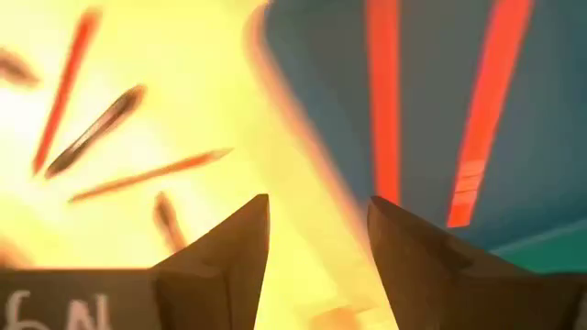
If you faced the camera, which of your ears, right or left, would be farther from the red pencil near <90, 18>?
Left.

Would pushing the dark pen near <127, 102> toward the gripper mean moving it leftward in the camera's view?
No.

